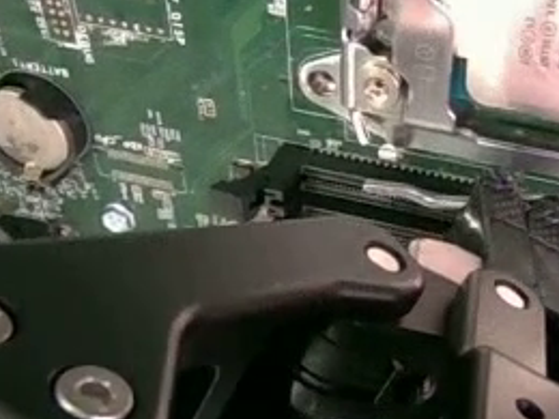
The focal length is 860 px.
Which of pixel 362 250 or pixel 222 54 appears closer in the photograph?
pixel 362 250

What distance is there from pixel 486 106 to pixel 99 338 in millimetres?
85

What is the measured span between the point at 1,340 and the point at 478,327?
0.055 metres

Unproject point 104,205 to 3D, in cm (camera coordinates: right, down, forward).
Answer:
(-4.0, -0.1, 20.9)

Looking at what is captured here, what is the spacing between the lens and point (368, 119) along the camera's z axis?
158 mm

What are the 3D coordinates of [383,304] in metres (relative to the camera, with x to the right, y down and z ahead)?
(0.013, 0.012, 0.106)

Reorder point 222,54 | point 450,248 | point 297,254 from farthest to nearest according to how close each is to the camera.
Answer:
point 222,54 → point 450,248 → point 297,254

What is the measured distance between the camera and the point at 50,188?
21.3 cm

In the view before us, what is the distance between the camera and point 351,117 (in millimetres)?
160

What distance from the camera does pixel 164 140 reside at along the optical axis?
0.189 m

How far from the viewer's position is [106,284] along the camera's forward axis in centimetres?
8.8

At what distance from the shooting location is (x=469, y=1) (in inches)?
5.22

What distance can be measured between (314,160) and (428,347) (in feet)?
0.225

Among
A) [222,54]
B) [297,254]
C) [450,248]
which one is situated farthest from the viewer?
[222,54]

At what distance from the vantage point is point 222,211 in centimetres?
16.9

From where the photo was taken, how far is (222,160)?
185 mm

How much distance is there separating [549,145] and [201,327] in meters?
0.080

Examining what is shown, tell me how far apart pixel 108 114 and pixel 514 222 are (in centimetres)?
9.3

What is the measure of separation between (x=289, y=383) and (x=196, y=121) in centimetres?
8.5

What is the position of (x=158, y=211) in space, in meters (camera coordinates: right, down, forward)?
(-0.027, 0.001, 0.203)

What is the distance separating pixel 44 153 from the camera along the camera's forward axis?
197 mm

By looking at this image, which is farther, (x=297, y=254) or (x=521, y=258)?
(x=521, y=258)

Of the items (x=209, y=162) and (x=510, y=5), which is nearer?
(x=510, y=5)
